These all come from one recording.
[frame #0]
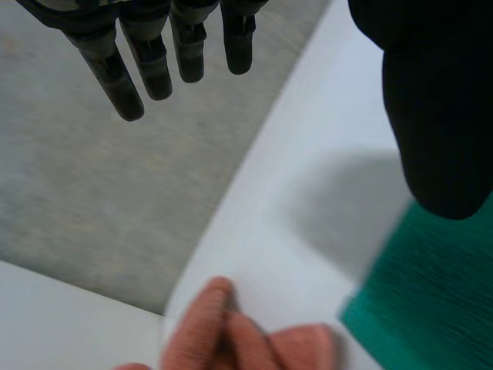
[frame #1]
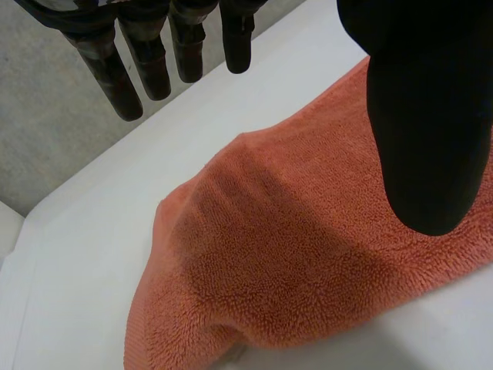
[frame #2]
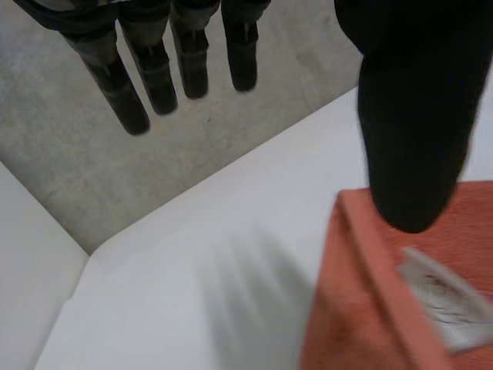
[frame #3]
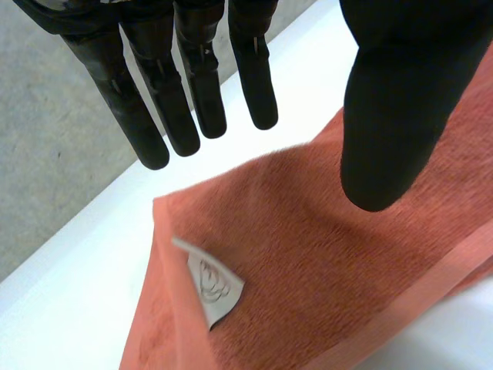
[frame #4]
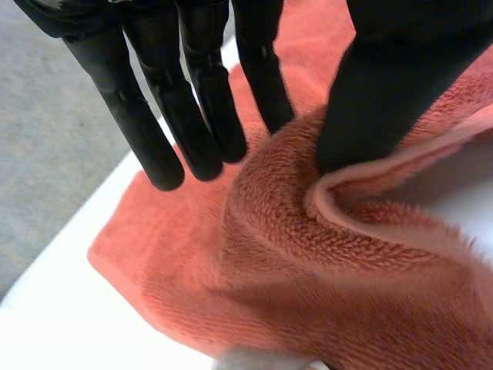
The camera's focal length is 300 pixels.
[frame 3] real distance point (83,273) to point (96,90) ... 37 cm
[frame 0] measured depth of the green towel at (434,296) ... 13 cm
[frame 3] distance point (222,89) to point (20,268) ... 51 cm
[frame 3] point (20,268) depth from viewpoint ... 53 cm
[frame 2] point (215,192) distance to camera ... 54 cm
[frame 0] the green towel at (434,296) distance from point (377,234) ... 6 cm
